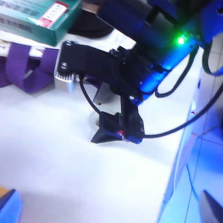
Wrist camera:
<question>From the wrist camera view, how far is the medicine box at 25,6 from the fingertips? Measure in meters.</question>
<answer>Around 0.386 m to the medicine box at 25,6.</answer>
